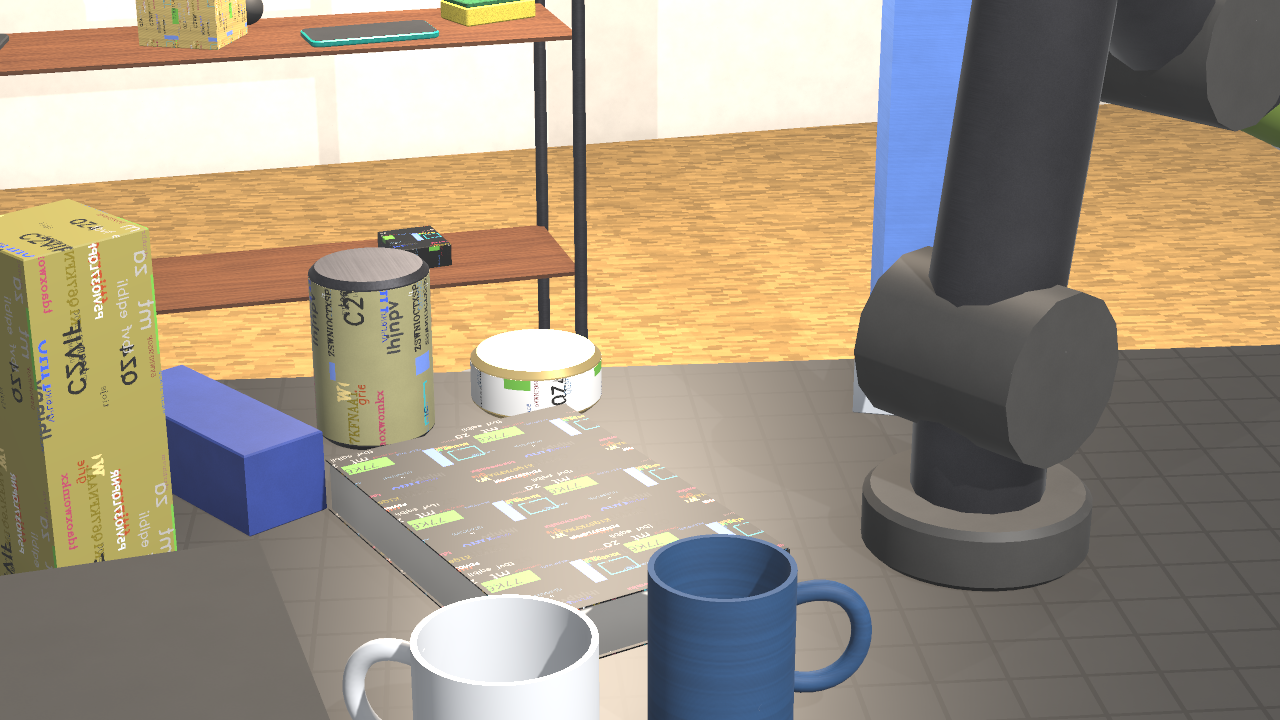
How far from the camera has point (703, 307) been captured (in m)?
3.51

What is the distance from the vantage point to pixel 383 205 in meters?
4.04

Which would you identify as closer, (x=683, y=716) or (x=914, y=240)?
(x=683, y=716)

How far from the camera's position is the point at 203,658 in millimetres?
865

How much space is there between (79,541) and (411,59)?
3288 millimetres

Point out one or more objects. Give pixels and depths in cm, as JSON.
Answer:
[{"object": "can", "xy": [535, 372], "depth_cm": 133.8}, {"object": "mug", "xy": [738, 635], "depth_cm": 95.5}]

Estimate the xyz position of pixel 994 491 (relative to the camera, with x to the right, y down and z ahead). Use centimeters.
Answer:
(19.0, 7.0, 113.8)

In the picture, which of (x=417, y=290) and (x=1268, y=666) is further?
(x=417, y=290)

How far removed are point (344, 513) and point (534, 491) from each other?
0.12 m

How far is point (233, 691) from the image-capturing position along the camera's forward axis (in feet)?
2.76

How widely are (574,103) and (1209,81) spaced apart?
1494mm

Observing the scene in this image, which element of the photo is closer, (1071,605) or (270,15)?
(1071,605)

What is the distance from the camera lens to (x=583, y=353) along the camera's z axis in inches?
53.82

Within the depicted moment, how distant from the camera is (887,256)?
2485 millimetres

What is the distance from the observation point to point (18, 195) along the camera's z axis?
161.63 inches

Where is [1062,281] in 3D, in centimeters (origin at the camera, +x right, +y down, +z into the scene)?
(22.2, -4.1, 111.7)

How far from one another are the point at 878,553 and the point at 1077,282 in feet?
8.38

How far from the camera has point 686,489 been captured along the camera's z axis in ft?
3.87
